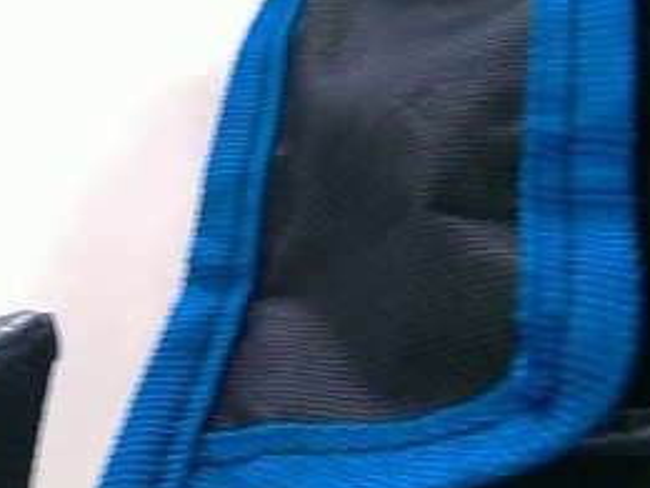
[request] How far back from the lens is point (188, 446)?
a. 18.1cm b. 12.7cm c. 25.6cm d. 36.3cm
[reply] b
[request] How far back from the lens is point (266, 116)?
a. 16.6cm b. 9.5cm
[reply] a
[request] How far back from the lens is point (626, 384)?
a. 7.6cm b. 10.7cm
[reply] b
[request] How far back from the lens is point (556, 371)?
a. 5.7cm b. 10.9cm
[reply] b
